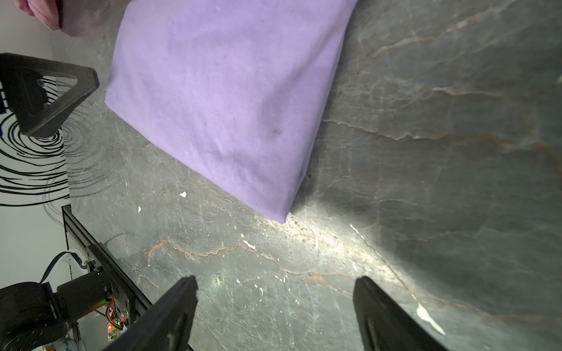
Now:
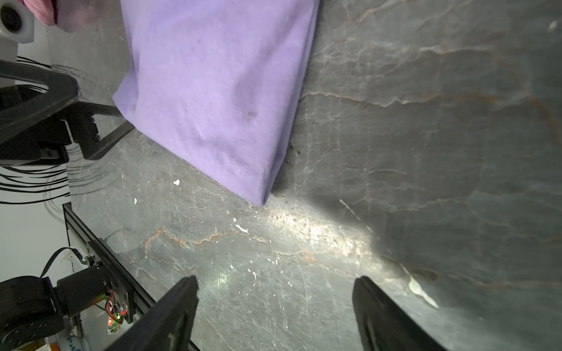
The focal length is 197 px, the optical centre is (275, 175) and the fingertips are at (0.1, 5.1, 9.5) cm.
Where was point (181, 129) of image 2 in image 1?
[198, 142]
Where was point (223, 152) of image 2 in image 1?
[245, 168]
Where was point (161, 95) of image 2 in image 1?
[175, 106]
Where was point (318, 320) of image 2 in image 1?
[325, 339]
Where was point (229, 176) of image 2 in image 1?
[251, 193]
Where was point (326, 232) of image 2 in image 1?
[335, 254]
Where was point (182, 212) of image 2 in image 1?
[188, 224]
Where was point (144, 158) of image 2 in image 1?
[150, 168]
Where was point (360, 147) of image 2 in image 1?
[371, 176]
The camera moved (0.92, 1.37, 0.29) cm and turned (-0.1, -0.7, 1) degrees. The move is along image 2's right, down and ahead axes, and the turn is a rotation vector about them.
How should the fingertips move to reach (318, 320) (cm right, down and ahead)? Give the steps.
In image 1: (325, 339)
Lens distortion: small, but non-square pixels can throw off triangulation
Depth: about 13.9 cm
Right of the camera: about 3.1 cm
Down from the camera: about 9.6 cm
Offset = (right, down, depth) - fingertips = (3.1, 9.6, 13.9) - (0.1, 5.1, 9.5) = (3.0, 4.5, 4.4) cm
Would closing now pinch that exact spot? no
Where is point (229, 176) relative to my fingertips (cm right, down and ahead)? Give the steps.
In image 1: (251, 193)
Lens distortion: small, but non-square pixels can throw off triangulation
Depth: about 13.2 cm
Right of the camera = (x - centre x) * depth / focal length = (229 - 275) * 13.2 / 197 = -3.1 cm
Down from the camera = (y - centre y) * depth / focal length = (176 - 175) * 13.2 / 197 = 0.1 cm
Offset = (right, down, depth) - fingertips = (-3.1, 0.1, 13.2) - (0.1, 5.1, 9.5) = (-3.2, -5.0, 3.7) cm
Would closing now pinch that exact spot? no
